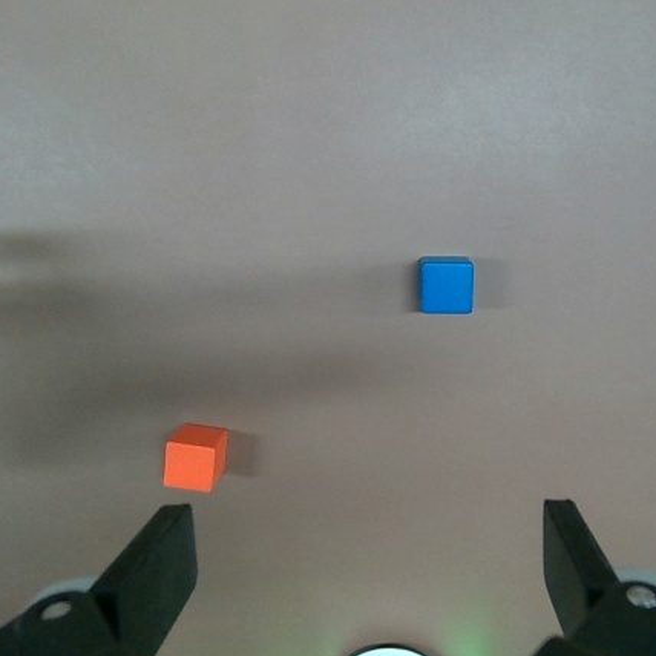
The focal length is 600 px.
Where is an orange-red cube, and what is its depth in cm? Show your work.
Position in the image: (198, 446)
Opposite edges: (193, 489), (198, 425)
Apparent size = sqrt((198 - 193)^2 + (489 - 425)^2) = 64 px
Actual size: about 6.6 cm
Depth = focal length * actual size / apparent size = 600 * 6.6 / 64 = 61.9 cm
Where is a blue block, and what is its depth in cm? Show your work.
Position in the image: (446, 276)
Opposite edges: (447, 258), (447, 313)
Apparent size = 313 - 258 = 55 px
Actual size: about 5.3 cm
Depth = focal length * actual size / apparent size = 600 * 5.3 / 55 = 57.8 cm
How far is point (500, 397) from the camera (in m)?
0.638
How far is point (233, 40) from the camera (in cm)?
57.0
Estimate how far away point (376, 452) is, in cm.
65.0
